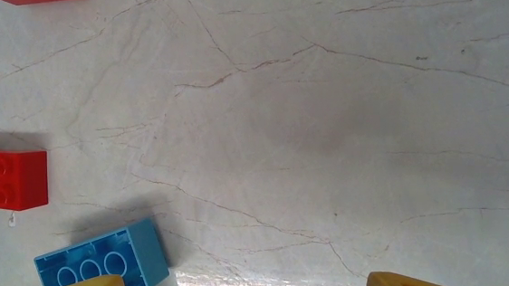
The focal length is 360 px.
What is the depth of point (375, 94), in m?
0.146
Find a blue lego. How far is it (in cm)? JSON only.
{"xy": [129, 252], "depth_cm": 17.0}
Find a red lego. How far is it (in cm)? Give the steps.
Location: (4, 180)
Endpoints: (0, 151), (0, 207)
Apparent size = 207 − 151 = 56 px
True size ≈ 3.0 cm
Distance = focal length × true size ÷ apparent size = 360 × 3.0 ÷ 56 = 19.3 cm
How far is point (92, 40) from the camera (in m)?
0.189
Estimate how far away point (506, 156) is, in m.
0.133
